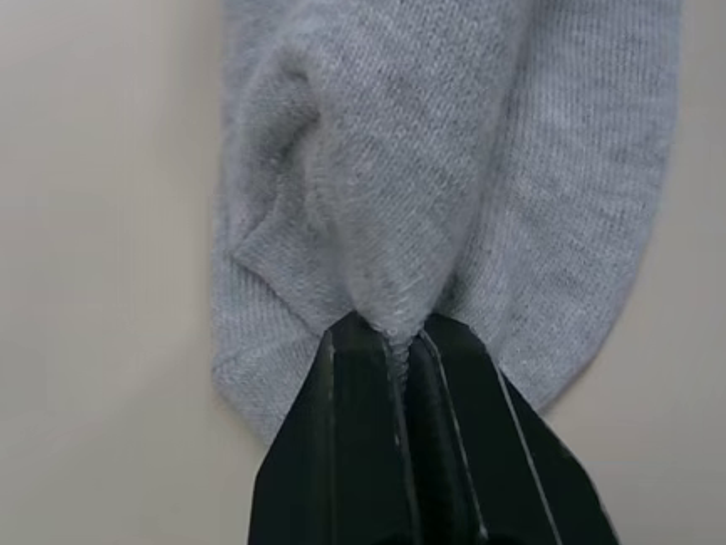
Q: Say how far the surface at (x=200, y=347) is from the surface at (x=475, y=301). (in cm)
A: ~4.3 centimeters
Q: Which is more close to camera, the surface at (x=443, y=465) or the surface at (x=530, y=225)?
A: The surface at (x=443, y=465)
Q: Could you check if the surface at (x=200, y=347) is closer to the camera than 7 centimeters? True or false?
A: False
Q: So how far away from us is the surface at (x=176, y=334) in this picture in cm?
A: ~10.3 centimeters
Q: distance the surface at (x=381, y=238) and the surface at (x=176, y=334)
(in cm)
A: ~4.1 centimeters
Q: distance camera the surface at (x=475, y=301)
(in cm)
A: ~9.9 centimeters
